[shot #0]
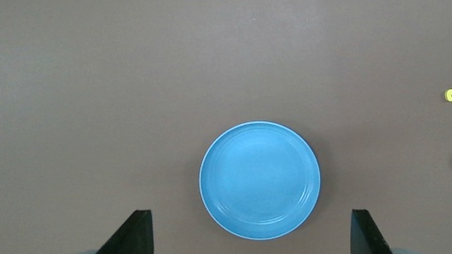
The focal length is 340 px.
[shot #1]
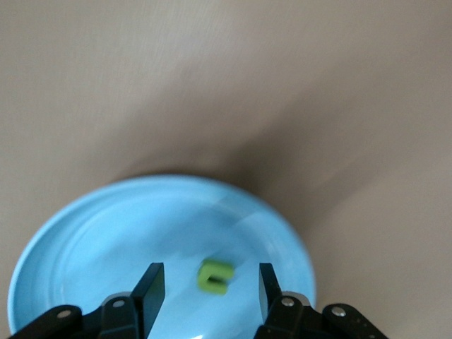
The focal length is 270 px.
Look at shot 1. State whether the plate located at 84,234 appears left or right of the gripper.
Left.
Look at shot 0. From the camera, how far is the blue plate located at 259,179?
56.6 centimeters.
